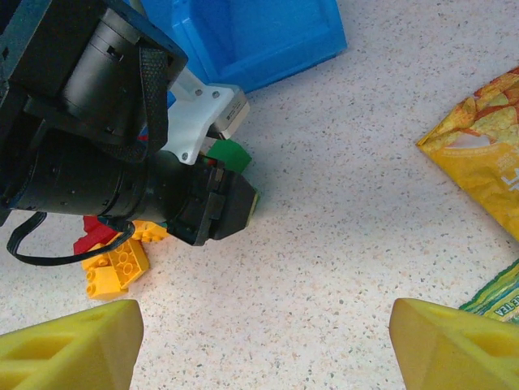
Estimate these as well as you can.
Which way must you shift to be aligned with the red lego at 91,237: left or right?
left
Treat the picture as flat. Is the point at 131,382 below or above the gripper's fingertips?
below
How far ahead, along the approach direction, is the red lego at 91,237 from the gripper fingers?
~250 millimeters
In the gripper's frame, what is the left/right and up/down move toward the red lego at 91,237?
207 millimeters left, then 138 millimeters down
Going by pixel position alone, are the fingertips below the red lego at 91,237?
yes
